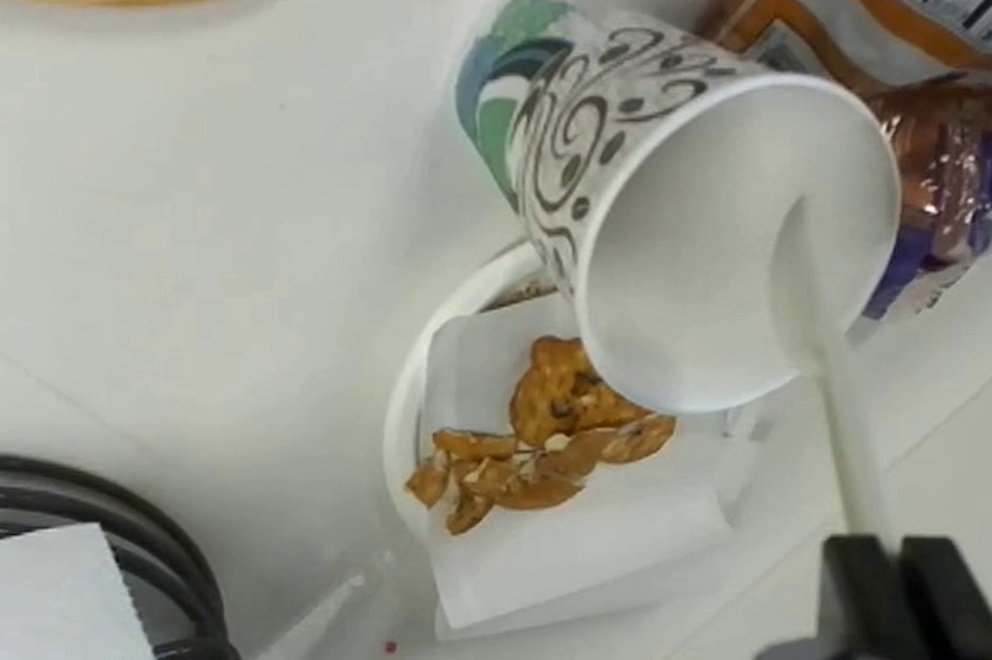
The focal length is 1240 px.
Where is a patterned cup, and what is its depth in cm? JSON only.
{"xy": [659, 143], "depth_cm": 26.3}
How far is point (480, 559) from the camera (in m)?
0.44
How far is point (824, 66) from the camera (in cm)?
36.8
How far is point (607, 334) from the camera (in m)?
0.29
